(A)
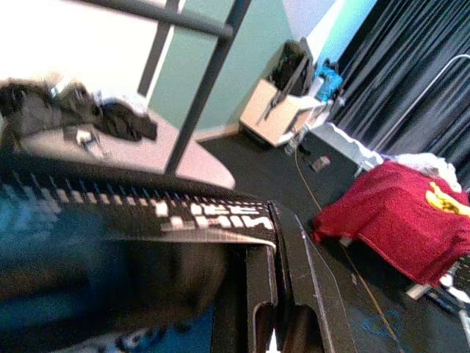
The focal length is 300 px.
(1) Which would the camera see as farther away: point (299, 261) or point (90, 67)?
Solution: point (90, 67)
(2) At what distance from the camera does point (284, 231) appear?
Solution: 7.6 cm
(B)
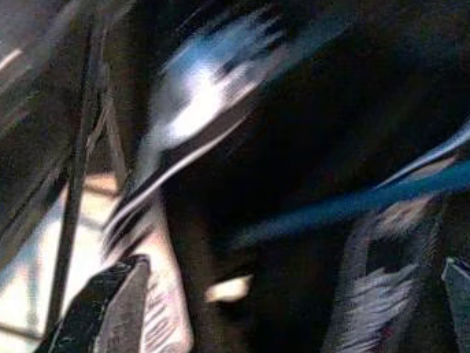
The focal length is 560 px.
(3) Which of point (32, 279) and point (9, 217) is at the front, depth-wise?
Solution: point (9, 217)
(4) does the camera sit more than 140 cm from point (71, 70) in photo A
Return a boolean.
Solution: false
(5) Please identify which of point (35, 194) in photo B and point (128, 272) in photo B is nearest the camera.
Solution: point (128, 272) in photo B
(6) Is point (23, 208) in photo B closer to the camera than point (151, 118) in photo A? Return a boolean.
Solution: true
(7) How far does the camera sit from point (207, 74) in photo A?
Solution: 39.9 cm
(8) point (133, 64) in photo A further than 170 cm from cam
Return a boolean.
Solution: false
